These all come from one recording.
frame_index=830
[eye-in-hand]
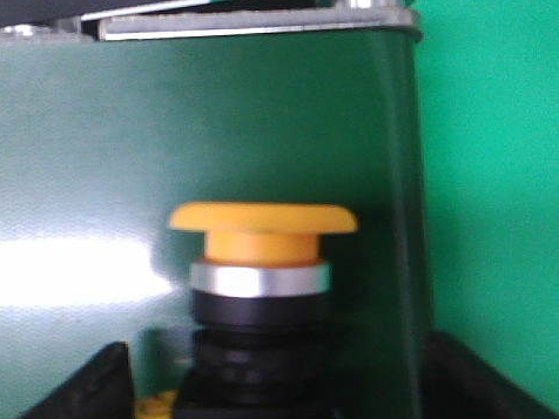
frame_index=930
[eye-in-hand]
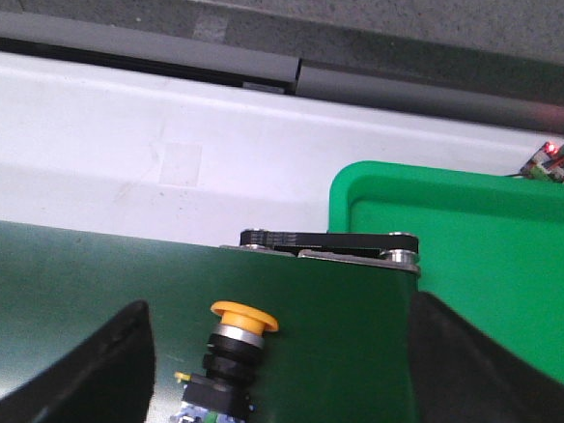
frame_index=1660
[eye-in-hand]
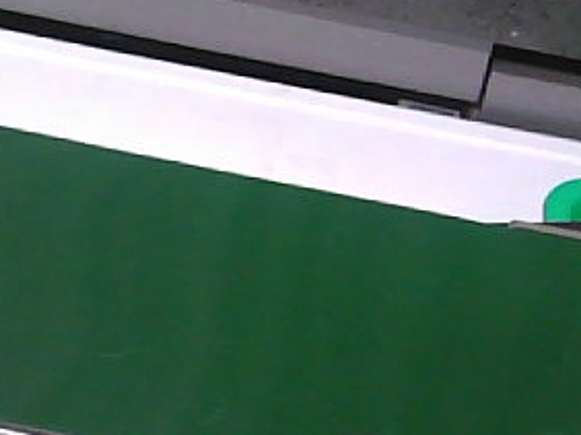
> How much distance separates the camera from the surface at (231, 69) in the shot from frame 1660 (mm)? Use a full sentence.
The depth of the surface at (231, 69) in the shot from frame 1660 is 613 millimetres.
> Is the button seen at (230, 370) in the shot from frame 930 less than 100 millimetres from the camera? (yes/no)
No.
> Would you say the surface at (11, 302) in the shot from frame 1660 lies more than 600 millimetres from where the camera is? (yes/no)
No.
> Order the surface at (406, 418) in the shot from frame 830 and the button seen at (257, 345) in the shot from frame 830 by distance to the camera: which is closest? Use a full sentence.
Between the surface at (406, 418) in the shot from frame 830 and the button seen at (257, 345) in the shot from frame 830, the lens is nearest to the button seen at (257, 345) in the shot from frame 830.
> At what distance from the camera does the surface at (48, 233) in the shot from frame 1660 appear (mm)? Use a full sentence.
The depth of the surface at (48, 233) in the shot from frame 1660 is 386 millimetres.
